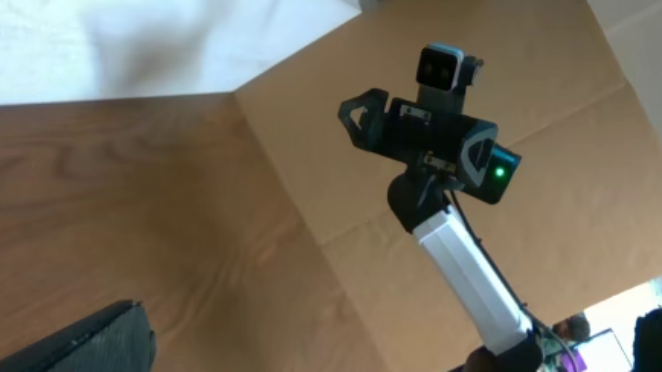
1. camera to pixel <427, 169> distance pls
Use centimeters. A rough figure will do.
Looks like 53 centimeters.
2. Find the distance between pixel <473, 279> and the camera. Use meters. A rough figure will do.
Somewhere near 0.58 meters.
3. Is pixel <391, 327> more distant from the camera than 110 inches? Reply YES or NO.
NO.
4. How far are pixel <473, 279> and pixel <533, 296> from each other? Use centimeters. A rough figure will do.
Around 59 centimeters, point to point.
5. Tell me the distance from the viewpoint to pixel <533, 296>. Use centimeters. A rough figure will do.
About 108 centimeters from the camera.
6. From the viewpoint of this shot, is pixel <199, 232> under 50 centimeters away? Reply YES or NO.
NO.
